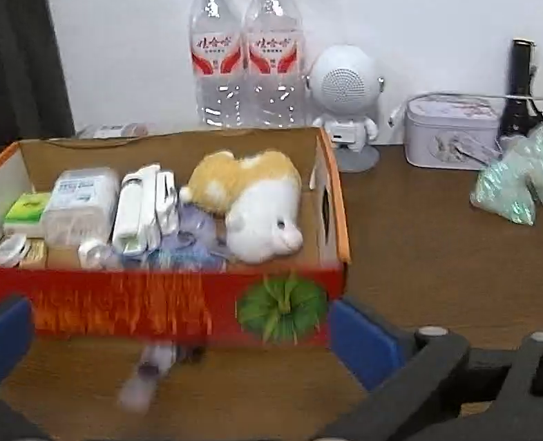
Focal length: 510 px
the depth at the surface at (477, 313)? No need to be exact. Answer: 36cm
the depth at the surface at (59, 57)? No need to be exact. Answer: 58cm
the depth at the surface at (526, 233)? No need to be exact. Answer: 44cm
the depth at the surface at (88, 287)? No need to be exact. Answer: 31cm
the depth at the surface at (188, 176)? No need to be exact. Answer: 51cm
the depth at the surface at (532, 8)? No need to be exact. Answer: 53cm
